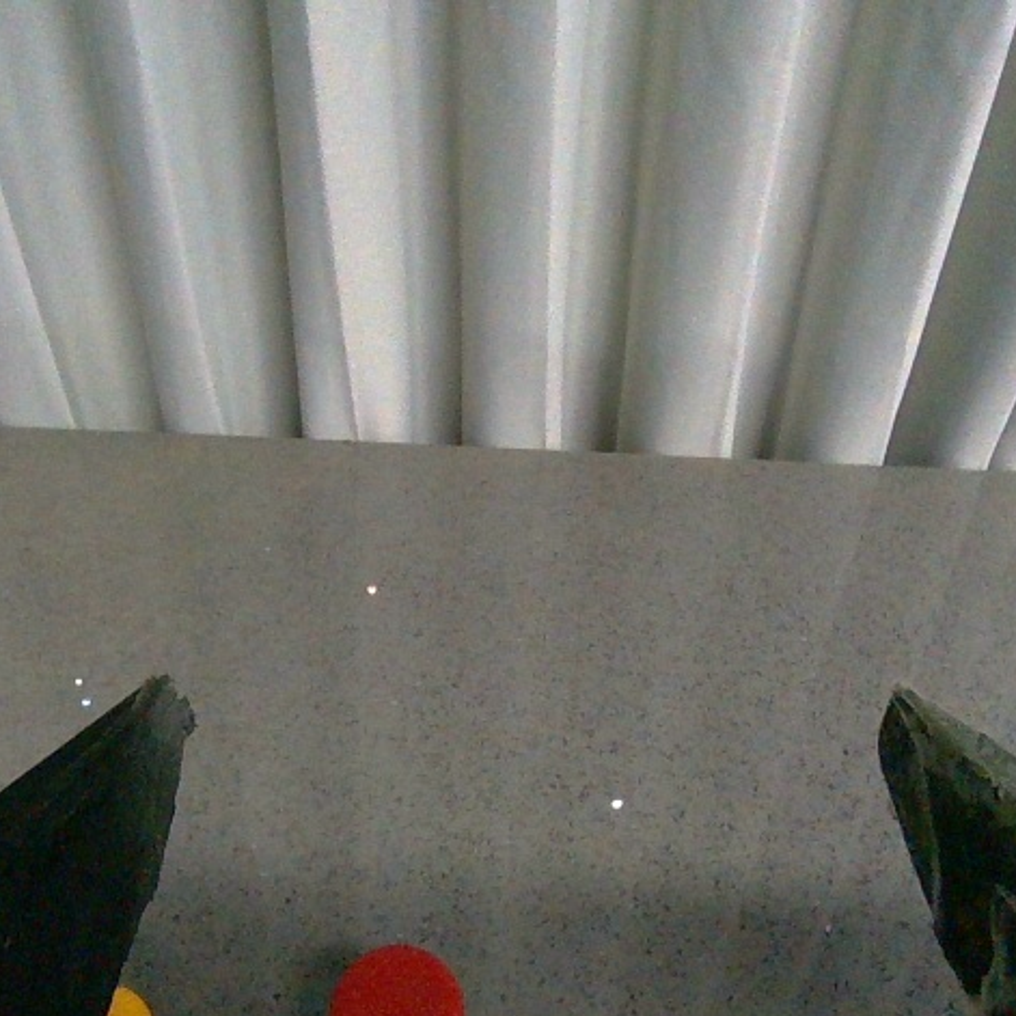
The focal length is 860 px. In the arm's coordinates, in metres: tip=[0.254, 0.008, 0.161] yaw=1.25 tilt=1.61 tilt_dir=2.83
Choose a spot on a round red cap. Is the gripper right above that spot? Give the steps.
Round red cap: pixel (400, 993)
Spot straight below the gripper: below the image
Offset right in the image ≈ -0.019 m
Offset up in the image ≈ 0.072 m
Image right, in the arm's axes = (cos(yaw), sin(yaw)) = (cos(1.25), sin(1.25)) = (0.315, 0.949)
Image up, in the arm's axes = (-sin(yaw), cos(yaw)) = (-0.949, 0.315)
Move = offset right × image right + offset up × image up = -0.019 × (0.315, 0.949) + 0.072 × (-0.949, 0.315) = (-0.074, 0.005) m
New position = tip + move = (0.254, 0.008) + (-0.074, 0.005) = (0.180, 0.013) m
Distance to move = √((-0.074)² + 0.005²) = 0.074 m
Lined up (within 0.02 m)? 0.074 ≥ 0.02, so no
